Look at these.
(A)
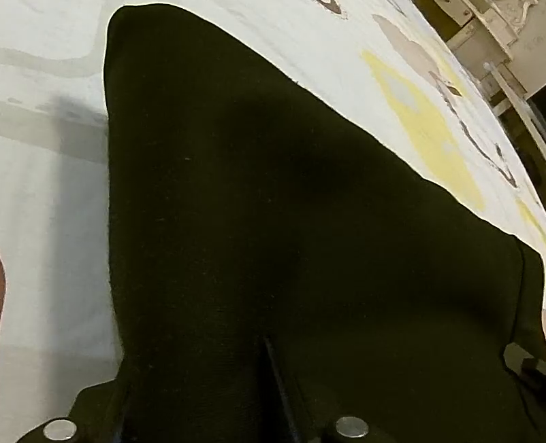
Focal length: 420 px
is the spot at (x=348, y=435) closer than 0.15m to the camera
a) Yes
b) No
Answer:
a
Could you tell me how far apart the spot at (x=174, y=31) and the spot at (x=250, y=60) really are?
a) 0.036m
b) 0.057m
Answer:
a
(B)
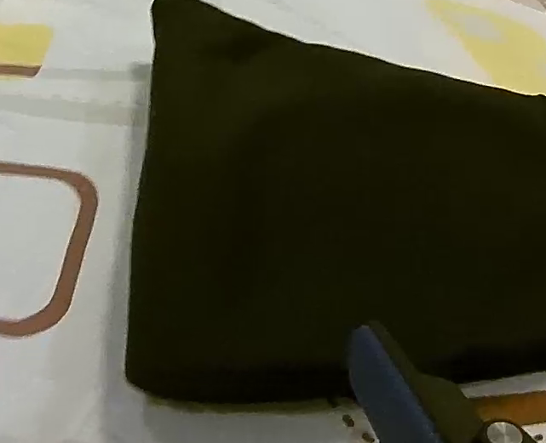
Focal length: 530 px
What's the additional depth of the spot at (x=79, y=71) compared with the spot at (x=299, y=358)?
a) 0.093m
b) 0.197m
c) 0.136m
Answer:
c
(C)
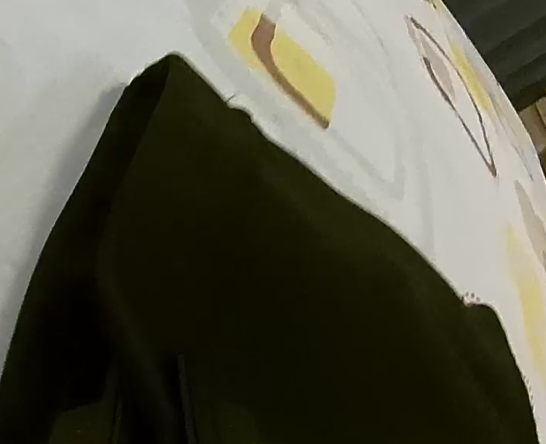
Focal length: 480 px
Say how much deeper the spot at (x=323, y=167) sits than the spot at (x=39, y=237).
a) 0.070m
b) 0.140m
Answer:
b
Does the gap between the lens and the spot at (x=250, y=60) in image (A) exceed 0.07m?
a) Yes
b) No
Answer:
a
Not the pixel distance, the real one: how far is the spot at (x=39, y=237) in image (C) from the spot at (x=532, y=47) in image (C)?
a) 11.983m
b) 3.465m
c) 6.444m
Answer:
b
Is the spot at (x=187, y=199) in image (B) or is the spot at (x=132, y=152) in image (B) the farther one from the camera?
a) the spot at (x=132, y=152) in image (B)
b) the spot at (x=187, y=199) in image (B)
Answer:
a
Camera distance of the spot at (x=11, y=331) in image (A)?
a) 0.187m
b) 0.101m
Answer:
b
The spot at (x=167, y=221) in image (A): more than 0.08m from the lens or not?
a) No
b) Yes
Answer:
b
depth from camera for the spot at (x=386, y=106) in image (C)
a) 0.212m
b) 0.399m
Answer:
b
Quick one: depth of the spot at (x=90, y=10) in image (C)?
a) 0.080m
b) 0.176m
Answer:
b
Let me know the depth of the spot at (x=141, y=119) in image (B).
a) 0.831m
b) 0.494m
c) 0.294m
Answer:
c
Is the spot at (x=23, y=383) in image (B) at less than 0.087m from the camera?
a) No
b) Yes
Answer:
a
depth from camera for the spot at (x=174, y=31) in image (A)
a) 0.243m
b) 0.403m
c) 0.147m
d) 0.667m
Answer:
c
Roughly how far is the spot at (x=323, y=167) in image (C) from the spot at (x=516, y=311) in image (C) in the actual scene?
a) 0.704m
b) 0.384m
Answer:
b
